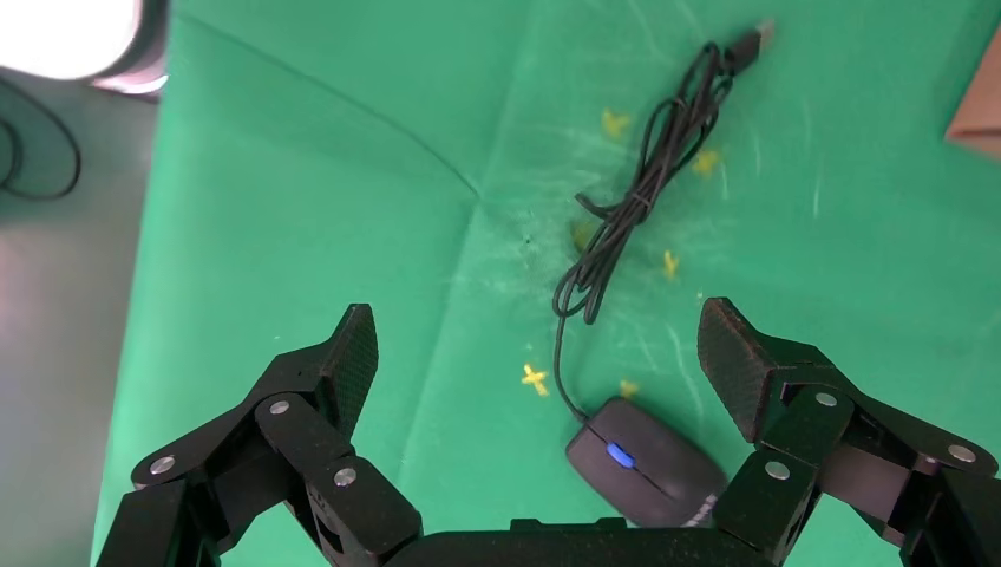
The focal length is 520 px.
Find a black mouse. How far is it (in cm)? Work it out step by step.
Position in the image: (643, 464)
Edges: (616, 508), (679, 434)
Size in the image = √((679 − 616)² + (508 − 434)²) = 97 px
Real size ≈ 5.9 cm
Distance from the camera = focal length × real size / size in the image = 520 × 5.9 / 97 = 31.6 cm
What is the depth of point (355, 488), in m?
0.08
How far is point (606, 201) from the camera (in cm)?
27.9
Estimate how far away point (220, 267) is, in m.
0.27
